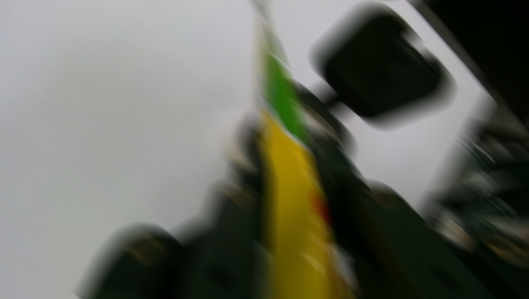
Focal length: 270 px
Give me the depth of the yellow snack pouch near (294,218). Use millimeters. 76
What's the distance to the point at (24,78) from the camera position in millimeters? 229
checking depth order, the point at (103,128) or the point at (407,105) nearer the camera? point at (407,105)
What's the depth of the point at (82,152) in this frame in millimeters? 234
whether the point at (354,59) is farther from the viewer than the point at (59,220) no
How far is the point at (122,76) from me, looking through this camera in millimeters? 253
